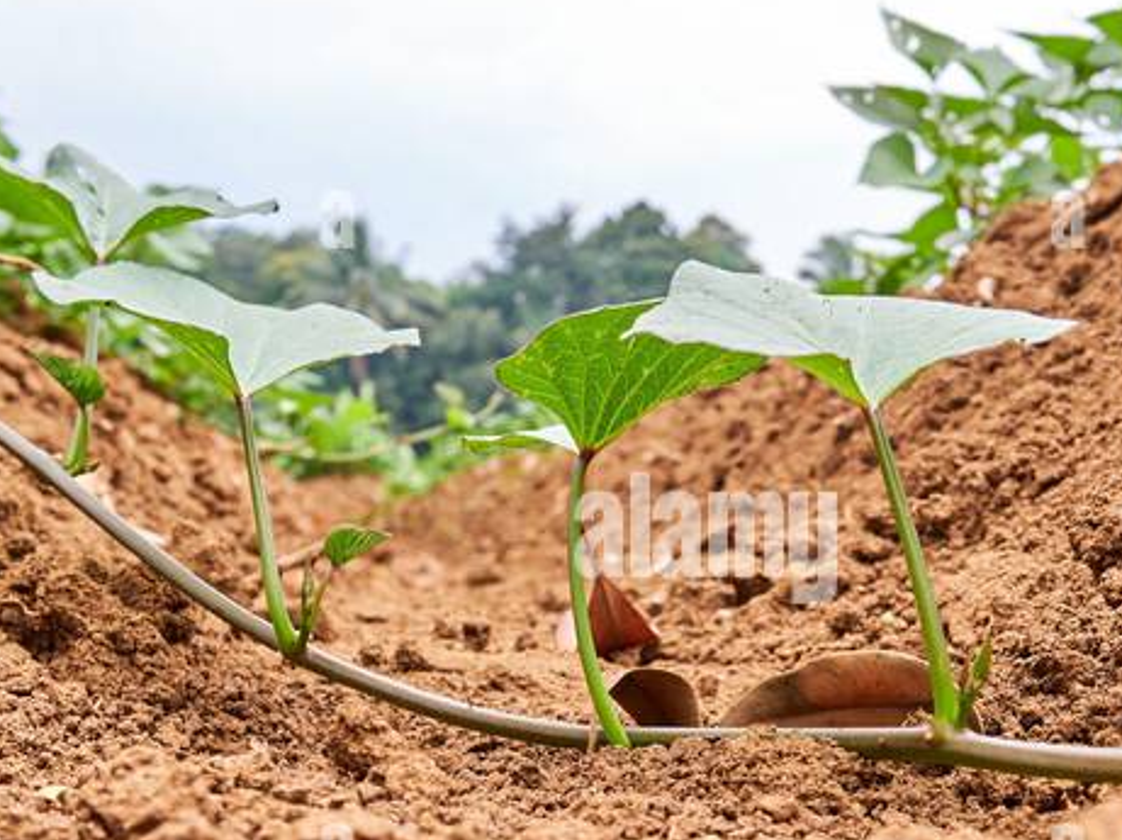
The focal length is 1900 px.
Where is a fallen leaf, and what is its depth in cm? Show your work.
Location: (836, 695)
Endpoints: (719, 717), (928, 682)
Size in pixels = √((928 − 719)² + (717 − 682)²) = 212 px
Physical size ≈ 3.9 cm
Distance from the camera = focal length × physical size / size in pixels = 1900 × 3.9 / 212 = 35.0 cm
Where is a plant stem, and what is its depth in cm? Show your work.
Location: (923, 585)
Endpoints: (874, 407), (955, 729)
Size in pixels = √((955 − 874)² + (729 − 407)²) = 332 px
Physical size ≈ 5.6 cm
Distance from the camera = focal length × physical size / size in pixels = 1900 × 5.6 / 332 = 32.0 cm
